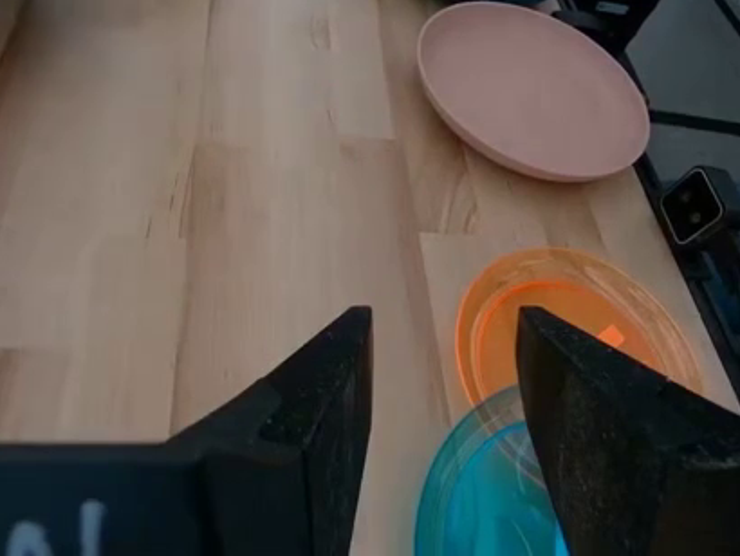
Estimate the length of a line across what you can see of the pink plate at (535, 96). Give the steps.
Real size ≈ 19.7 cm
Opposite edges: (420, 38), (643, 149)
Apparent size = √((643 - 420)² + (149 - 38)²) = 249 px
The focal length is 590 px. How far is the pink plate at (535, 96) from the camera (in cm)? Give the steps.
Distance = focal length · real size / apparent size = 590 · 19.7 / 249 = 46.7 cm
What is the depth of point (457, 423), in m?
0.294
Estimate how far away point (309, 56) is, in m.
0.446
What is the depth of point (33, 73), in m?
0.367
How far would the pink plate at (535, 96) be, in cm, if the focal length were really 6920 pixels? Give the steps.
Distance = focal length · real size / apparent size = 6920 · 19.7 / 249 = 547.5 cm
